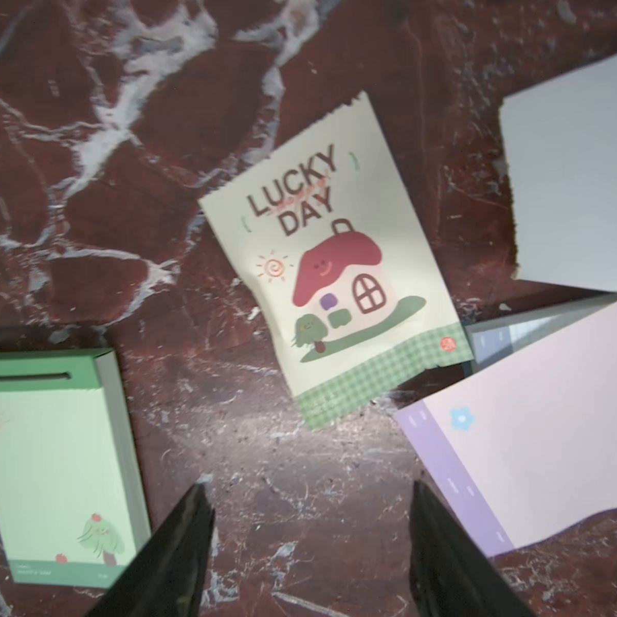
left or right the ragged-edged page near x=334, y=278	right
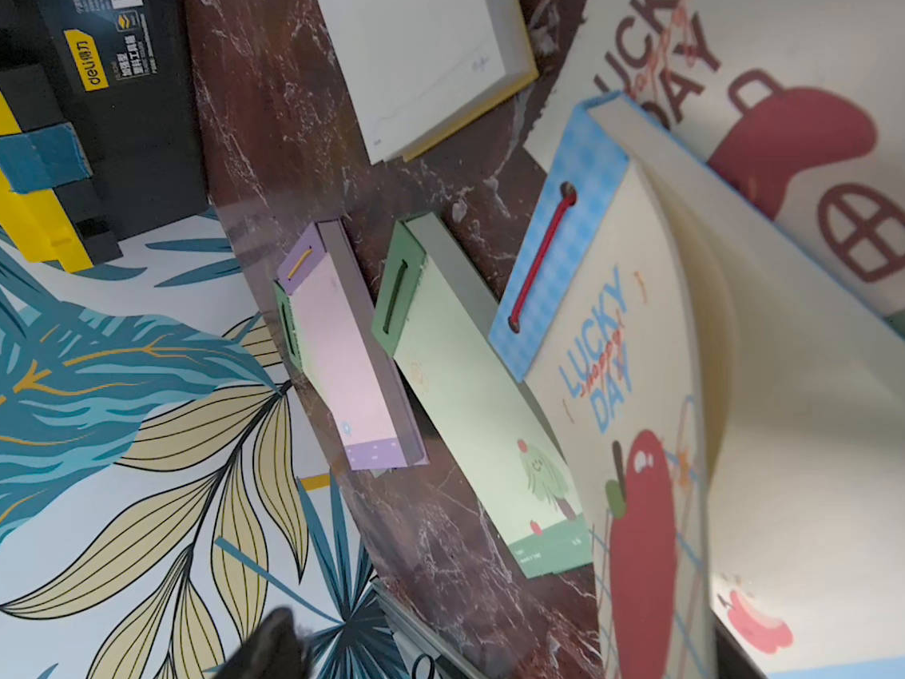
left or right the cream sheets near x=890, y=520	right
